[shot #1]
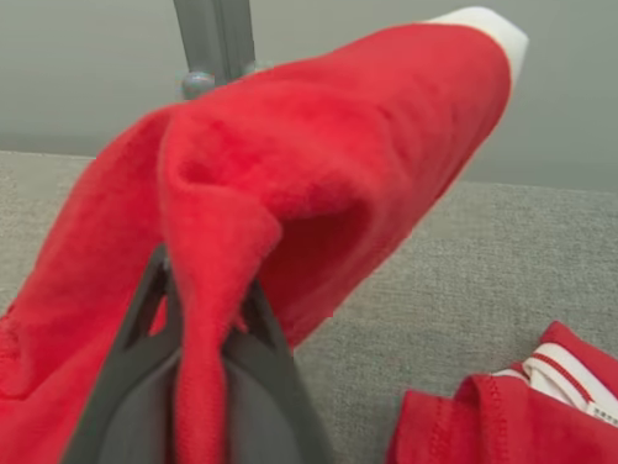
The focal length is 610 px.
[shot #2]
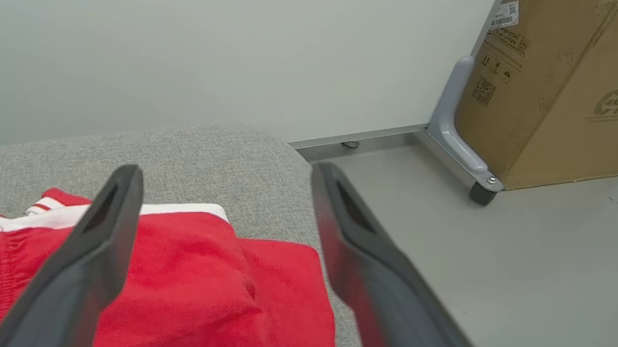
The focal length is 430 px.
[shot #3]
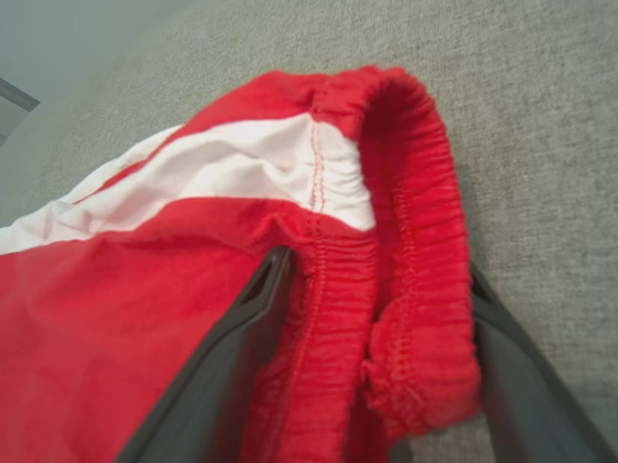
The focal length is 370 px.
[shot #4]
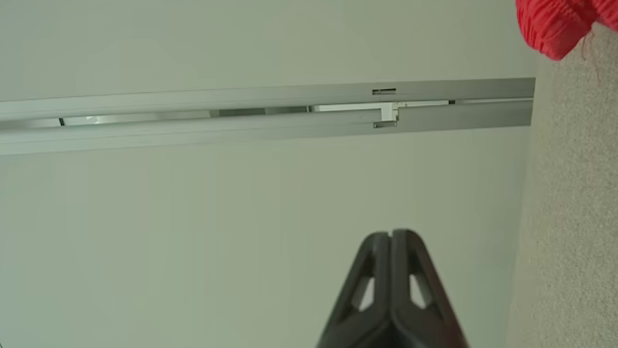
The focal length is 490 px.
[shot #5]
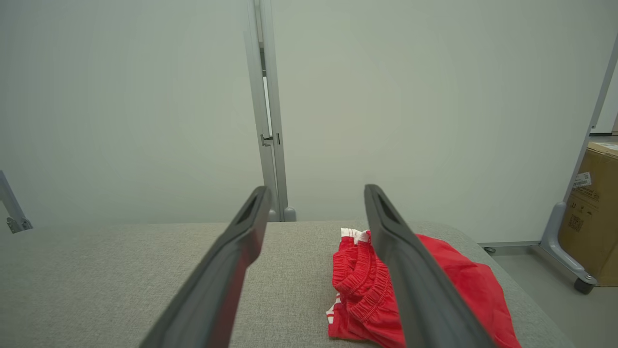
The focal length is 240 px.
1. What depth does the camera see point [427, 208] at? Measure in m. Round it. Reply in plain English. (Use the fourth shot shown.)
Somewhere near 0.73 metres.
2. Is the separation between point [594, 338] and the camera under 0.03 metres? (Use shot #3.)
No
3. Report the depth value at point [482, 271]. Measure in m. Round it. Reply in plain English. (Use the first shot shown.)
Roughly 0.30 metres from the viewpoint.
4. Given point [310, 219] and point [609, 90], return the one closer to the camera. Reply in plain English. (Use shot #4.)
Point [609, 90] is closest.
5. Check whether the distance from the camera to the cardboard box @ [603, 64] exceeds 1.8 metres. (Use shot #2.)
No
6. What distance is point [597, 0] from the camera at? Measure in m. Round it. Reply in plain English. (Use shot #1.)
Roughly 0.51 metres from the viewpoint.
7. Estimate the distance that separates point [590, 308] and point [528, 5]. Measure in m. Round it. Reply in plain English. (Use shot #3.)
Approximately 0.09 metres.
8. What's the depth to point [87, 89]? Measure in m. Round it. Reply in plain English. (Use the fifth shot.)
I'd estimate 0.63 metres.
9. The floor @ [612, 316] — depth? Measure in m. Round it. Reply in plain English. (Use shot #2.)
Somewhere near 0.79 metres.
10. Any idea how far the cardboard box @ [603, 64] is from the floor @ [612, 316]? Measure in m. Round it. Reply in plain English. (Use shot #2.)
Looks like 0.41 metres.
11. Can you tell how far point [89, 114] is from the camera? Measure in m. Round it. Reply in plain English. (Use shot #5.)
The camera is 0.65 metres from point [89, 114].
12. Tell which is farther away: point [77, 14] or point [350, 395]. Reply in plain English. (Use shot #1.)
Point [77, 14], I'd say.
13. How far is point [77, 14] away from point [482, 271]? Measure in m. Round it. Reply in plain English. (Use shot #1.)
About 0.44 metres, straight-line.
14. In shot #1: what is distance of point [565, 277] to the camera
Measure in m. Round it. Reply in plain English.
I'd say 0.30 metres.
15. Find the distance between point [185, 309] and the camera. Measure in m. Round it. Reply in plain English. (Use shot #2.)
Maybe 0.16 metres.
